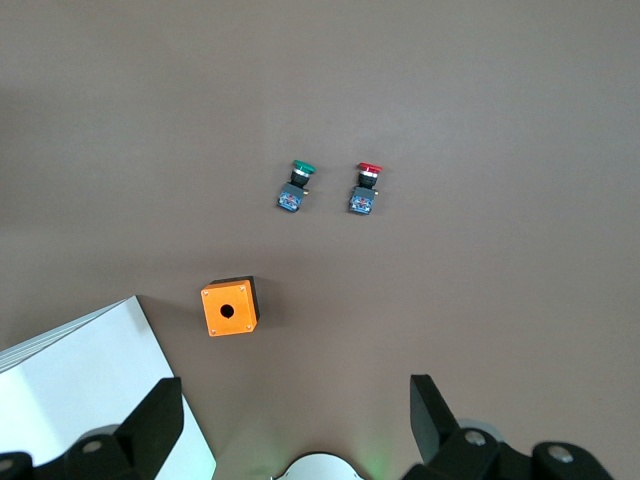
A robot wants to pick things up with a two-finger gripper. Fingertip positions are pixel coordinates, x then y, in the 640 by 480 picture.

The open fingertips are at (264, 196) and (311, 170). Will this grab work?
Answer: No

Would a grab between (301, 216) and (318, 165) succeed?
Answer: No

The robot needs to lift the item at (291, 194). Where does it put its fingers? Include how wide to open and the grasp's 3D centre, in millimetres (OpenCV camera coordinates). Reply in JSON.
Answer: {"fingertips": [[281, 180], [312, 194]], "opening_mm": 56, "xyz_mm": [-41, -89, 634]}

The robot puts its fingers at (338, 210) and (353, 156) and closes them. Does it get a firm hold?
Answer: No

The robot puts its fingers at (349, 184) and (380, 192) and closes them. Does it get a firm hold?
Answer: Yes

